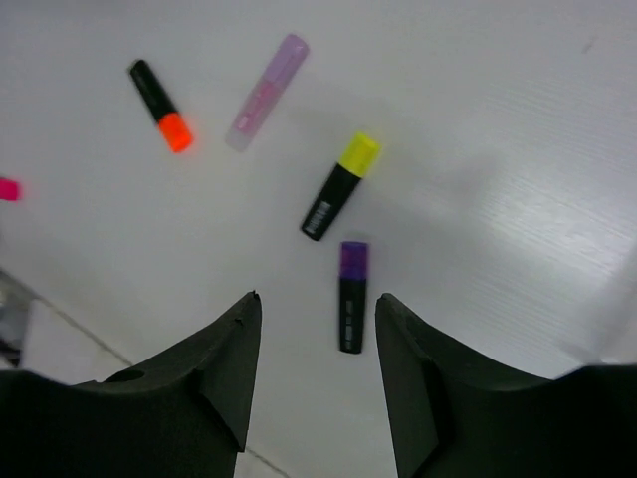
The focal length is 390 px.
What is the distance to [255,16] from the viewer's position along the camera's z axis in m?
0.365

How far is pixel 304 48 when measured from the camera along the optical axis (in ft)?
1.142

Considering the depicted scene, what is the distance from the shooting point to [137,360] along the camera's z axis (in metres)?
0.479

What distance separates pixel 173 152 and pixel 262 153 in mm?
107

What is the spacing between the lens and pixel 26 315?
1.728 ft

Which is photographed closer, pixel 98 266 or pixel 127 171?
pixel 127 171

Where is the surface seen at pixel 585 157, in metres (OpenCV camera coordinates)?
(0.196, -0.065, 0.293)

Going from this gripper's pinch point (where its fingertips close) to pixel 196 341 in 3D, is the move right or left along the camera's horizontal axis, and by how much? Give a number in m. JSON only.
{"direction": "left", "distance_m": 0.029}

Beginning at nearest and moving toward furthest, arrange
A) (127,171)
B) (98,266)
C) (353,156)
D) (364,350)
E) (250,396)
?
1. (250,396)
2. (353,156)
3. (364,350)
4. (127,171)
5. (98,266)

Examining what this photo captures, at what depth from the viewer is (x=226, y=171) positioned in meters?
0.398

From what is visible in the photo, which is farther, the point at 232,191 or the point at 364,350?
the point at 232,191

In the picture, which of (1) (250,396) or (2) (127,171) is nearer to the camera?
(1) (250,396)

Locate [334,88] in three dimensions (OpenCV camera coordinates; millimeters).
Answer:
(8, -139, 349)

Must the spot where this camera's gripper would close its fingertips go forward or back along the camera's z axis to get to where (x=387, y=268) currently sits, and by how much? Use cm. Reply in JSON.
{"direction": "forward", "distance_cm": 20.7}

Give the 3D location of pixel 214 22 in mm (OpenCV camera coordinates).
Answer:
(-109, -217, 380)

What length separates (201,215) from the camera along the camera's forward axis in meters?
0.416

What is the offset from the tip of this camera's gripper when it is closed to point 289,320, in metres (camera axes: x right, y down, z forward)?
(-0.034, 0.056, 0.249)

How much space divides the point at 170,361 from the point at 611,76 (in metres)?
0.344

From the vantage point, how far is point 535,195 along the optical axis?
307 mm

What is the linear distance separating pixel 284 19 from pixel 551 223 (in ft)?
0.958

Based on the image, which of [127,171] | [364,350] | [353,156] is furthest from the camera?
[127,171]

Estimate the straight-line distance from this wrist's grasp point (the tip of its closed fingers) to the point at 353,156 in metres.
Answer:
0.215

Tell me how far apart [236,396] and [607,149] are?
31.7cm

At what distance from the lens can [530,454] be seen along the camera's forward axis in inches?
1.84

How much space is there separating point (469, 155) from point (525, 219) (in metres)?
0.068

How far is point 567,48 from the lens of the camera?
0.287 metres

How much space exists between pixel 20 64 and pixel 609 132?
0.629 meters
